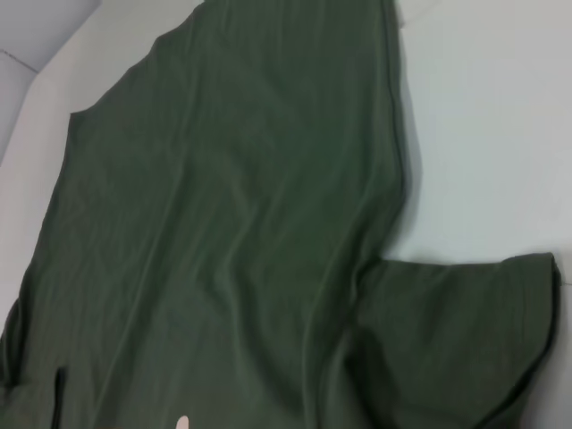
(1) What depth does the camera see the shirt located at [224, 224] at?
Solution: 40.8 cm
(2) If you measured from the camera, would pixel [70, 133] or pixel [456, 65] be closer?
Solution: Pixel [456, 65]
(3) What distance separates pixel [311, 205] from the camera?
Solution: 34.6 cm
